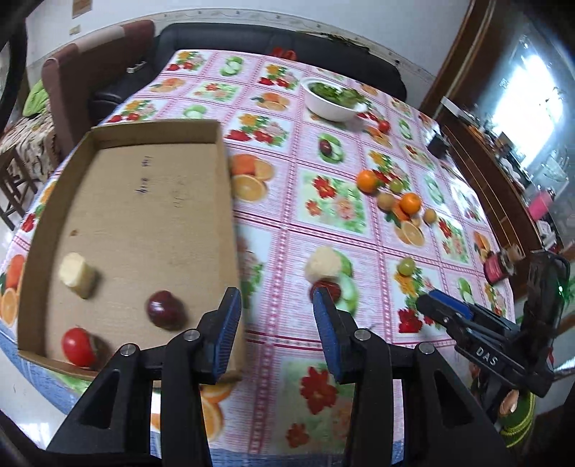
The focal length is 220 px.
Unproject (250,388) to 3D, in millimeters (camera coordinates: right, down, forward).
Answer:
(-21, 121, 145)

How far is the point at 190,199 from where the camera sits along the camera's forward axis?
22.8 centimetres

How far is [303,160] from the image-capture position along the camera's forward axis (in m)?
0.32

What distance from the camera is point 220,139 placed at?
0.26 metres

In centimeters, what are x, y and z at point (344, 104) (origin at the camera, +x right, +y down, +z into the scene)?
(14.2, -27.6, 39.2)

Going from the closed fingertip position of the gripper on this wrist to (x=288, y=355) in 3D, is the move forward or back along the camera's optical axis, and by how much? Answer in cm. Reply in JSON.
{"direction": "forward", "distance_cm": 3.8}

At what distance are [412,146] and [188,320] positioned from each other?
2.009 ft

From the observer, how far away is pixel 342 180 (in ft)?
1.02

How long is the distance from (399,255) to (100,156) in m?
0.44

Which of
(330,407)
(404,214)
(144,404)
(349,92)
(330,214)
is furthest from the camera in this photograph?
(349,92)

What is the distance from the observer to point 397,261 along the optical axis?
9.93 inches

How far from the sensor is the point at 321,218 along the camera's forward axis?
0.859 feet

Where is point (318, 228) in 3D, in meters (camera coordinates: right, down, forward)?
(0.048, -0.009, 0.253)

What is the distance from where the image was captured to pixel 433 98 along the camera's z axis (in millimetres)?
1112

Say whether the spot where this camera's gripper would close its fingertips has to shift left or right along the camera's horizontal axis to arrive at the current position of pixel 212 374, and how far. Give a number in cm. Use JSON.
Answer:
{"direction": "left", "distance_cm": 2.1}

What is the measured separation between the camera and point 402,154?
0.41 metres

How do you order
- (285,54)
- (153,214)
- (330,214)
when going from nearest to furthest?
(153,214)
(330,214)
(285,54)

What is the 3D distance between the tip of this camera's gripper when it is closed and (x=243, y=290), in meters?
0.07

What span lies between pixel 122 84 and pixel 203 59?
97.5 cm

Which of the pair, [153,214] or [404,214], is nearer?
[153,214]

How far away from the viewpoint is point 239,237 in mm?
223

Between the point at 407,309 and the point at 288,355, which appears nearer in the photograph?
the point at 288,355

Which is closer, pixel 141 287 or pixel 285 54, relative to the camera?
pixel 141 287

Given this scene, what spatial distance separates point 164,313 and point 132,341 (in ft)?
0.15

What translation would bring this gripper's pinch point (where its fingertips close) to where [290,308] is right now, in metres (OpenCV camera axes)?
(0.013, 0.031, 0.064)

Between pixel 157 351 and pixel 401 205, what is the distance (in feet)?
1.15

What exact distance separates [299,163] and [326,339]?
0.27 metres
